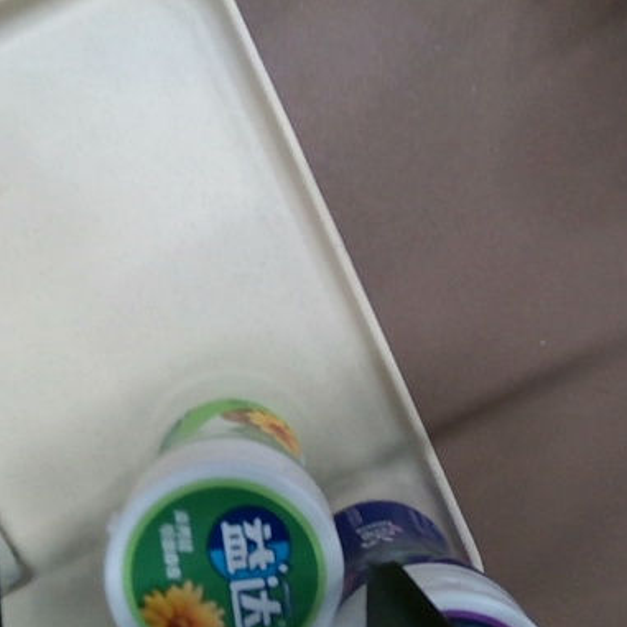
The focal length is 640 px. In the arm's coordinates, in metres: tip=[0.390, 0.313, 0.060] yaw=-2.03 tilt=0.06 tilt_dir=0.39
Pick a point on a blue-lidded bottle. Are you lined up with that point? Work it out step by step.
Blue-lidded bottle: at (402, 529)
Spot straight below the gripper: (191, 559)
Gap right in the picture ~ 0.062 m
Gap up in the picture ~ -0.012 m (measured parallel to the ground, though from here the point appears above the landing spot)
Picture right, in the arm's axes = (cos(yaw), sin(yaw)) = (cos(-2.03), sin(-2.03)) = (-0.443, -0.896)
Picture up, in the arm's axes = (-sin(yaw), cos(yaw)) = (0.896, -0.443)
Move = gap right * picture right + gap up * picture up = 0.062 * (-0.443, -0.896) + (-0.012) * (0.896, -0.443) = (-0.038, -0.050) m
New position = tip + move = (0.390, 0.313) + (-0.038, -0.050) = (0.352, 0.263) m
Length of the move = sqrt((-0.038)**2 + (-0.050)**2) = 0.063 m
Lined up (within 0.02 m)? 0.063 >= 0.02, so no
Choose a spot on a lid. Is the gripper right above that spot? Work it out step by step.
Lid: at (507, 611)
Spot straight below the gripper: (191, 559)
Gap right in the picture ~ 0.074 m
Gap up in the picture ~ -0.009 m
Picture right, in the arm's axes = (cos(yaw), sin(yaw)) = (cos(-2.03), sin(-2.03)) = (-0.443, -0.896)
Picture up, in the arm's axes = (-sin(yaw), cos(yaw)) = (0.896, -0.443)
Move = gap right * picture right + gap up * picture up = 0.074 * (-0.443, -0.896) + (-0.009) * (0.896, -0.443) = (-0.041, -0.062) m
New position = tip + move = (0.390, 0.313) + (-0.041, -0.062) = (0.349, 0.251) m
Length of the move = sqrt((-0.041)**2 + (-0.062)**2) = 0.074 m
Lined up (within 0.02 m)? 0.074 >= 0.02, so no
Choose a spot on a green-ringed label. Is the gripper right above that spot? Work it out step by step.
Green-ringed label: at (226, 563)
Spot straight below the gripper: (191, 559)
Gap right in the picture ~ 0.009 m
Gap up in the picture ~ 0.004 m
Picture right, in the arm's axes = (cos(yaw), sin(yaw)) = (cos(-2.03), sin(-2.03)) = (-0.443, -0.896)
Picture up, in the arm's axes = (-sin(yaw), cos(yaw)) = (0.896, -0.443)
Move = gap right * picture right + gap up * picture up = 0.009 * (-0.443, -0.896) + 0.004 * (0.896, -0.443) = (0.000, -0.010) m
New position = tip + move = (0.390, 0.313) + (0.000, -0.010) = (0.390, 0.303) m
Length of the move = sqrt(0.000**2 + (-0.010)**2) = 0.010 m
Lined up (within 0.02 m)? 0.010 < 0.02, so yes
